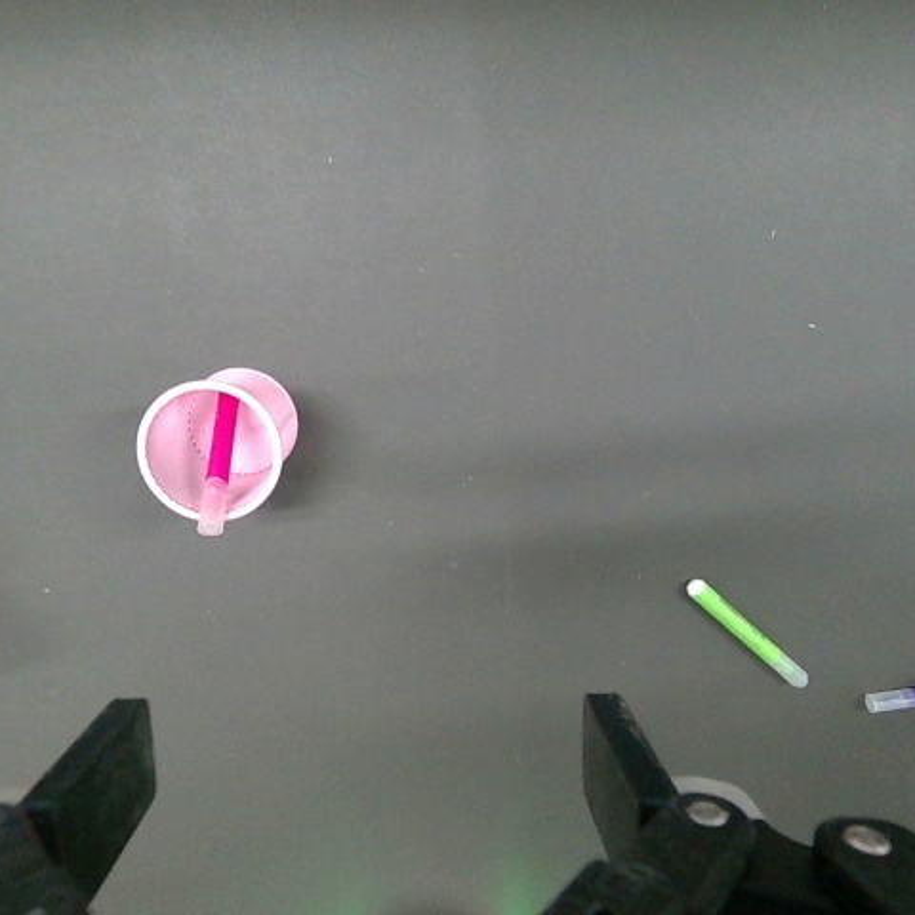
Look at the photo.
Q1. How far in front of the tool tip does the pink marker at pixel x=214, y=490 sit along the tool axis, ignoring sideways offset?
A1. The along-axis distance from the fingertips to the pink marker at pixel x=214, y=490 works out to 30.4 centimeters.

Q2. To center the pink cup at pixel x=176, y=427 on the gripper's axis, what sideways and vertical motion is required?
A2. The in-plane displacement between the gripper axis and the pink cup at pixel x=176, y=427 amounts to 15.6 centimeters to the left and 5.8 centimeters up.

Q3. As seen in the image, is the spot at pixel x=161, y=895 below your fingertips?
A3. Yes.

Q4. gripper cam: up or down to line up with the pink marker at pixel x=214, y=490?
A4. Aiming the end effector at the pink marker at pixel x=214, y=490 requires, in the camera image, a move up.

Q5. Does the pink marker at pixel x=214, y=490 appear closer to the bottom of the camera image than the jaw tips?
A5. No.

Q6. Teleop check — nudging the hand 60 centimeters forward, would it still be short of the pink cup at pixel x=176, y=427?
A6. No.

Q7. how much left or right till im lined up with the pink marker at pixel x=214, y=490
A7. The left-right offset of the pink marker at pixel x=214, y=490 with respect to the end effector is 11.8 centimeters to the left.

